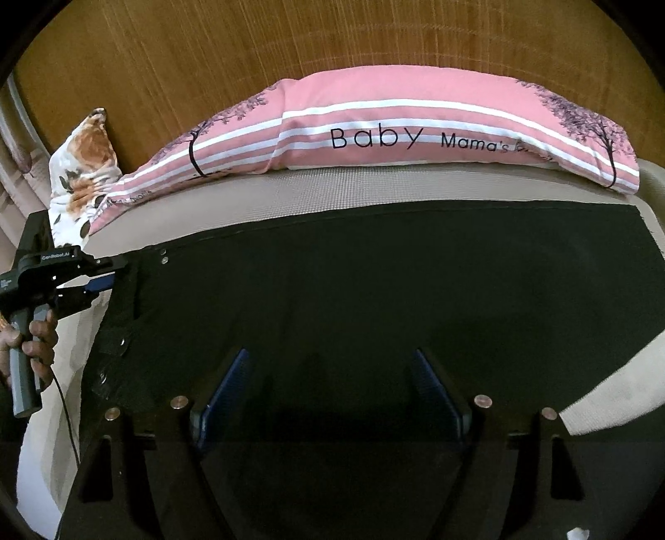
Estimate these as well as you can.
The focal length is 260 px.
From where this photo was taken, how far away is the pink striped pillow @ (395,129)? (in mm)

221 millimeters

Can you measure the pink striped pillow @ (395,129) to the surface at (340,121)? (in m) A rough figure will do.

0.06 meters

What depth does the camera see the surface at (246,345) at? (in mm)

175 millimeters

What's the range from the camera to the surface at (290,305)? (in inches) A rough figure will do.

7 inches

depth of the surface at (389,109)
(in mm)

212 millimeters

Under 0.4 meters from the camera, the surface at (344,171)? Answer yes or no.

Yes

